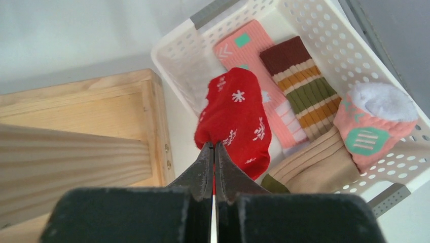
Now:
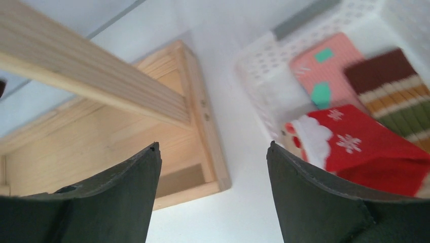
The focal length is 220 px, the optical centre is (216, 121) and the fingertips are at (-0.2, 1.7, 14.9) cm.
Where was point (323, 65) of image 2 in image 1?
[243, 49]
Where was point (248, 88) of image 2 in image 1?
[173, 75]
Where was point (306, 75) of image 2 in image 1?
[229, 58]
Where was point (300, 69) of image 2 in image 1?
[223, 53]
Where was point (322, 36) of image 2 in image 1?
[236, 25]
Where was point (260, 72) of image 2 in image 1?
[184, 59]
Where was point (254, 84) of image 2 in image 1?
[178, 71]
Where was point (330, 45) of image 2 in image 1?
[247, 30]
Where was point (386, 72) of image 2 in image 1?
[290, 55]
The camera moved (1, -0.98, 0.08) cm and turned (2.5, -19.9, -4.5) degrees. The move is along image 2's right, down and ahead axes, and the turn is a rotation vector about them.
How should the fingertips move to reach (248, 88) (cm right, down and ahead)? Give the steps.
Match in image 1: (173, 75)
Lens distortion: small
Corrected for the turn = (173, 75) rotated by (-2.5, 19.9, 4.5) degrees = (254, 85)
Shift in x = 254 - 248 = 6 px, too small to triangulate
Estimated depth: about 27.5 cm
Right of the camera = (x - centre x) * depth / focal length = (248 - 216) * 27.5 / 220 = 4.0 cm
Down from the camera = (y - centre y) * depth / focal length = (88 - 121) * 27.5 / 220 = -4.1 cm
Offset = (right, down, depth) - fingertips = (4.0, -4.1, 27.5) - (-0.2, 1.7, 14.9) = (4.2, -5.8, 12.6) cm
Between the fingers? no
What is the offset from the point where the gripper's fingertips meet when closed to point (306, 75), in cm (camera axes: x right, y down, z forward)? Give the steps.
Match in image 1: (229, 58)
Lens distortion: small
Corrected for the turn = (229, 58) rotated by (-2.5, 19.9, 4.5) degrees = (315, 68)
Shift in x = 315 - 306 = 9 px, too small to triangulate
Estimated depth: about 29.3 cm
Right of the camera: about 12.1 cm
Down from the camera: about -6.3 cm
Offset = (right, down, depth) - fingertips = (12.1, -6.3, 29.3) - (-0.2, 1.7, 14.9) = (12.3, -8.0, 14.4) cm
Between the fingers? no
